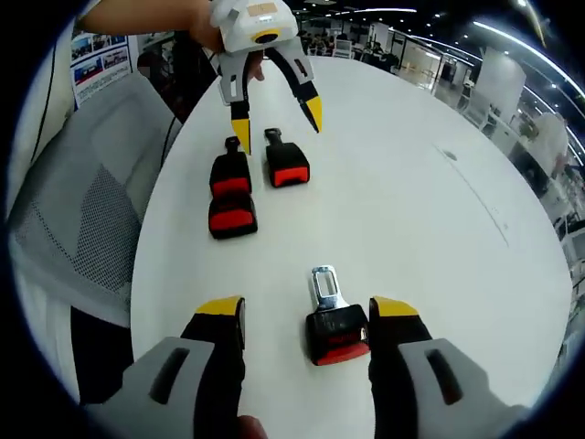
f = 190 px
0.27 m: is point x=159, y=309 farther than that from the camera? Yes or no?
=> No.
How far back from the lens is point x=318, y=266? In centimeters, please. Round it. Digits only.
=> 19
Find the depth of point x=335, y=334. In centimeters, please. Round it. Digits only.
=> 13
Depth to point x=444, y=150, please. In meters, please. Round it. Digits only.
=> 0.38
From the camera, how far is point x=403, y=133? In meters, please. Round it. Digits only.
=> 0.40
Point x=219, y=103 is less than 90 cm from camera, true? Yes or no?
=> Yes.
